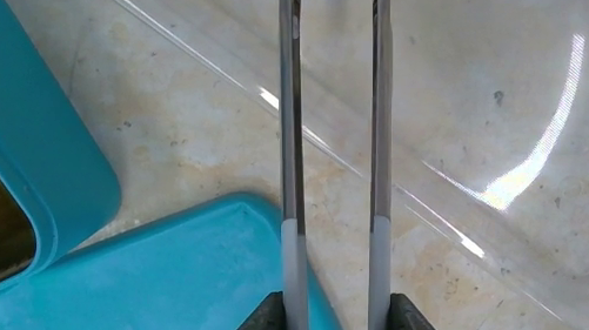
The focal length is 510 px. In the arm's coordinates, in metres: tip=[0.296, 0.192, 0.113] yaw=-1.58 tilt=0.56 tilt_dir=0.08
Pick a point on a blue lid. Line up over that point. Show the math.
Blue lid: at (116, 316)
Going straight down, the gripper lands at: (355, 214)
Offset right in the picture ≈ -0.120 m
Offset up in the picture ≈ -0.055 m
Picture right, in the arm's axes = (cos(yaw), sin(yaw)) = (cos(-1.58), sin(-1.58)) = (-0.009, -1.000)
Picture up, in the arm's axes = (-sin(yaw), cos(yaw)) = (1.000, -0.009)
Move = offset right × picture right + offset up × picture up = -0.120 × (-0.009, -1.000) + (-0.055) × (1.000, -0.009) = (-0.054, 0.120) m
Goal = tip + move = (0.296, 0.192) + (-0.054, 0.120) = (0.242, 0.312) m
Length of the move = √((-0.054)² + 0.120²) = 0.132 m
Lined up already (within 0.02 m)? 0.132 ≥ 0.02, so no
